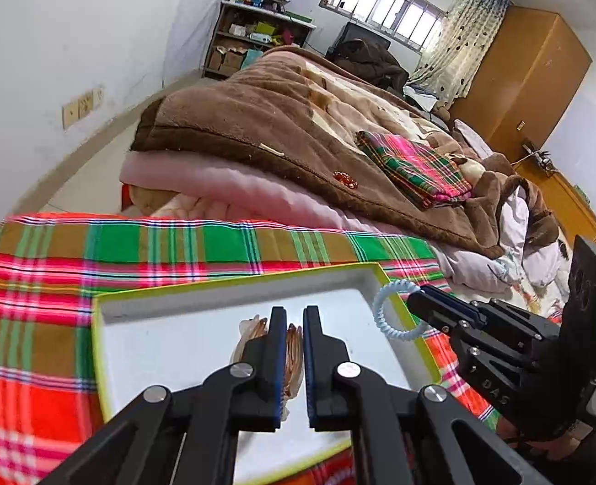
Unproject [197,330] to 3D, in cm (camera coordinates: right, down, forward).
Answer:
(-8.2, 7.2, 21.3)

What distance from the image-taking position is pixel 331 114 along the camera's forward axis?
2.458ft

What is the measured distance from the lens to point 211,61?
1.78m

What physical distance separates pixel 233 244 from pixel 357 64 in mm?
2126

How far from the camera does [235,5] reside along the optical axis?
146.5 cm

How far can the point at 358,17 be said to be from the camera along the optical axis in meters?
1.84

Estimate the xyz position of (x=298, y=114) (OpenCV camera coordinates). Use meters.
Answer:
(0.003, -0.275, 0.563)

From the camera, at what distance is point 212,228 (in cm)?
28.3

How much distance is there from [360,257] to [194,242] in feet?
0.65

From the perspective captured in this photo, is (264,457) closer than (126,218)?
Yes

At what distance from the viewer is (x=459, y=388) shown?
0.869 feet

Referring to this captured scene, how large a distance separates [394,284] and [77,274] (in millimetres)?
270

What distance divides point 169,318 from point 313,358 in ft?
0.55

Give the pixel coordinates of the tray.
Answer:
[206, 293]

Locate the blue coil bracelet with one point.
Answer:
(398, 309)

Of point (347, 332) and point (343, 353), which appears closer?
point (343, 353)

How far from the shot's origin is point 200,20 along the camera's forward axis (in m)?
1.33

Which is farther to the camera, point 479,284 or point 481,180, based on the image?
point 481,180

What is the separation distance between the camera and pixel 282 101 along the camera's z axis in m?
0.56
